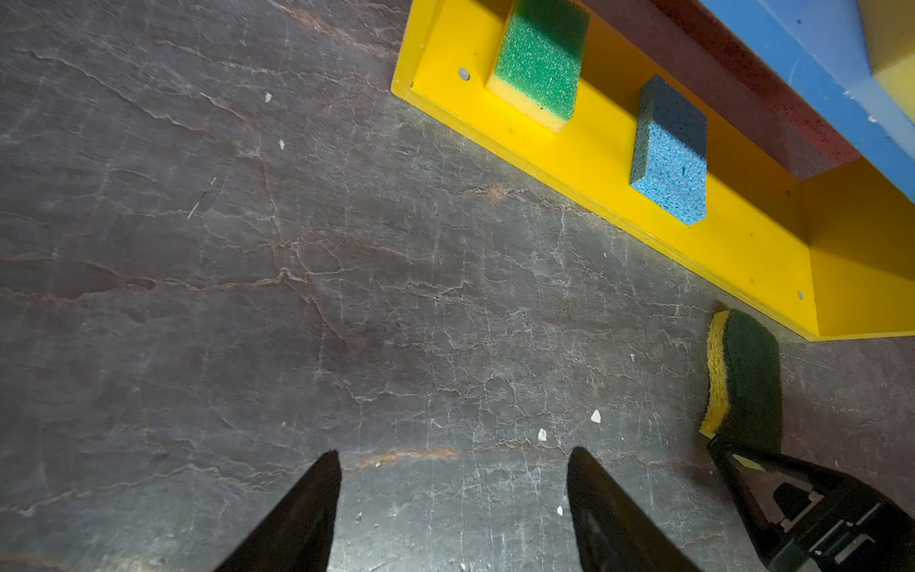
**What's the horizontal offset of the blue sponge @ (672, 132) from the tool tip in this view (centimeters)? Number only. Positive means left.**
-20.6

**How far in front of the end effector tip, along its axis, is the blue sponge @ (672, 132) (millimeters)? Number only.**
263

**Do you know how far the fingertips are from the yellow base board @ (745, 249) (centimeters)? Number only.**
39.5

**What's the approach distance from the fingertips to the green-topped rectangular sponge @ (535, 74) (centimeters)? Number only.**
21.5

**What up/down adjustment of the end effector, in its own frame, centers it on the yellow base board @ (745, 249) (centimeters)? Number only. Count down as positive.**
3.2

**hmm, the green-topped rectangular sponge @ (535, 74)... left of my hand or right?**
right

